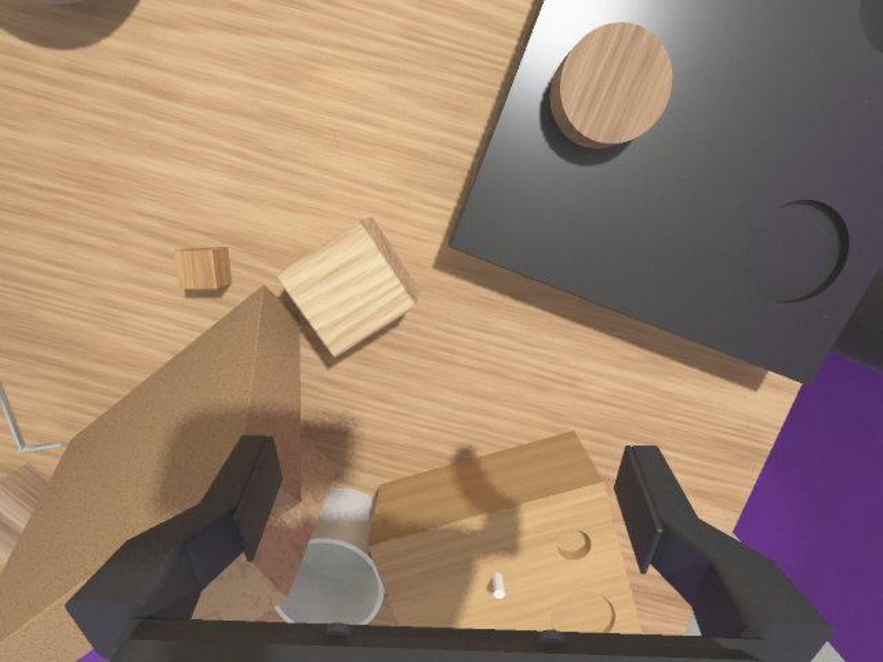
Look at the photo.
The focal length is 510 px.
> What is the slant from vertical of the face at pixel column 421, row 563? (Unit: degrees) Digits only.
90
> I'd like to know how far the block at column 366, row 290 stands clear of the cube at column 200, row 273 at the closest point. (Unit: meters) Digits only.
0.037
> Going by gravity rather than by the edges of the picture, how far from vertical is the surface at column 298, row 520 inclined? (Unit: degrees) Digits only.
0
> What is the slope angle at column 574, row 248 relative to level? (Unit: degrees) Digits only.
0
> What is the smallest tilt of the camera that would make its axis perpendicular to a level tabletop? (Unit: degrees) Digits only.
14
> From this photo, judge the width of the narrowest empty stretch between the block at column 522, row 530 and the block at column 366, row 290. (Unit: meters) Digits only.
0.090
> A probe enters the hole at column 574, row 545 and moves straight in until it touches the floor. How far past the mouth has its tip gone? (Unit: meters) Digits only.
0.006
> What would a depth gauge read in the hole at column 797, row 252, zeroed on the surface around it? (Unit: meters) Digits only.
0.005
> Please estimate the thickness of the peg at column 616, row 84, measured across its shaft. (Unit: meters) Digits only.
0.043
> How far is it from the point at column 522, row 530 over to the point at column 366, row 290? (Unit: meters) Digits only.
0.134
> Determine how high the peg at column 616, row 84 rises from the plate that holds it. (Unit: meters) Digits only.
0.019
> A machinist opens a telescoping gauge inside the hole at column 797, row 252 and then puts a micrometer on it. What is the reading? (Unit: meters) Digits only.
0.046
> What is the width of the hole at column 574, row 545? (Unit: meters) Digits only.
0.016
